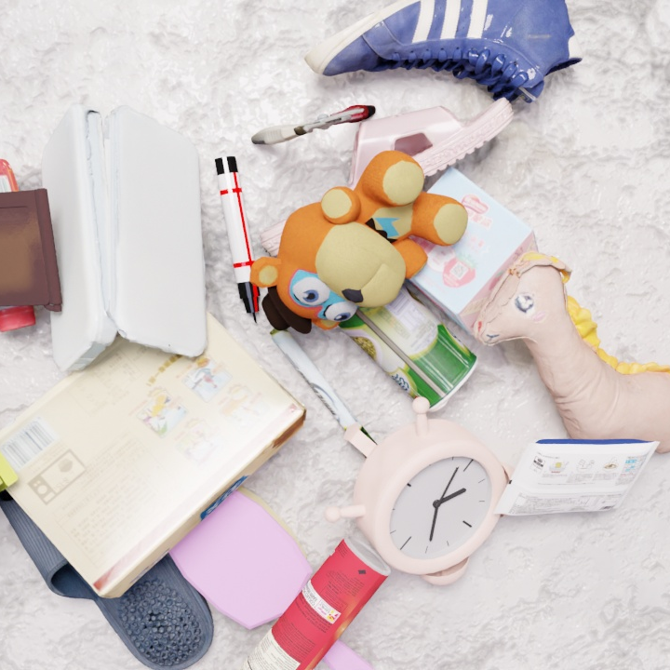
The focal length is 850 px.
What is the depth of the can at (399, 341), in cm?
75.1
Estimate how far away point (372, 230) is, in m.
0.613
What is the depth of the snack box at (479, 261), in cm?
73.0
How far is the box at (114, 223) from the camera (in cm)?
68.8
